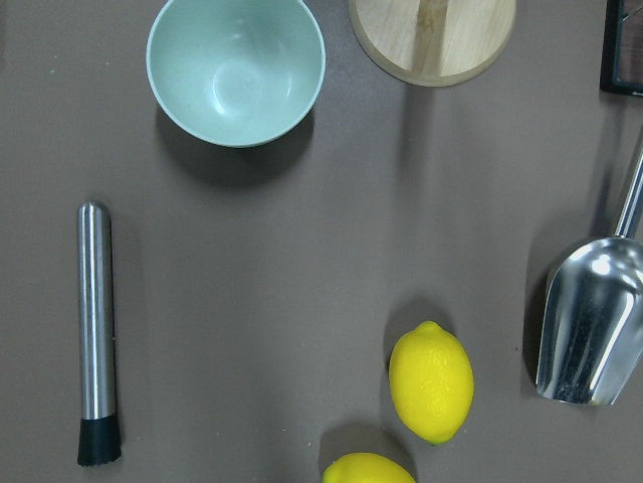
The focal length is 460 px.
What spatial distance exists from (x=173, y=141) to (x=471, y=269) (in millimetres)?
282

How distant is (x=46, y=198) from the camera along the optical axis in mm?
393

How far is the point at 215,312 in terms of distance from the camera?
39.4 centimetres

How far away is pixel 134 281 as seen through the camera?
15.45 inches

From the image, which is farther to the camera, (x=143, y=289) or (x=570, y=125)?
(x=570, y=125)

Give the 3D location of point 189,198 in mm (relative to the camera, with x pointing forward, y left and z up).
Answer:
(399, 114, 35)

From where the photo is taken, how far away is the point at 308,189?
0.404 meters

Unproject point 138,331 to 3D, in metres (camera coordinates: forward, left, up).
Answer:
(0.390, 0.155, -0.077)

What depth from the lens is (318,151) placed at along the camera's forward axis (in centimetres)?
40.7

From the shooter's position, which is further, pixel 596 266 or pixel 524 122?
pixel 524 122

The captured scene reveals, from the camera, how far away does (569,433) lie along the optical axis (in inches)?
15.88

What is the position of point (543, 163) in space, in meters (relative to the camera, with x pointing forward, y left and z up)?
(0.416, -0.197, 0.068)

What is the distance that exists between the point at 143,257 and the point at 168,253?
2.1 centimetres

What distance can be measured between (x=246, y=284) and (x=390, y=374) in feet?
0.460

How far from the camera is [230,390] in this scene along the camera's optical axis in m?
0.391

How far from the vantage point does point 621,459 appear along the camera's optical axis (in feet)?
1.325

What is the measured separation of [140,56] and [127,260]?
176mm

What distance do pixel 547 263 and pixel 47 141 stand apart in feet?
1.462

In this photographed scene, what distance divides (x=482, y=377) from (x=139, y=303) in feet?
0.987

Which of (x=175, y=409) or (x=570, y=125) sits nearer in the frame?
(x=175, y=409)

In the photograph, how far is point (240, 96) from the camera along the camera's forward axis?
0.399 m
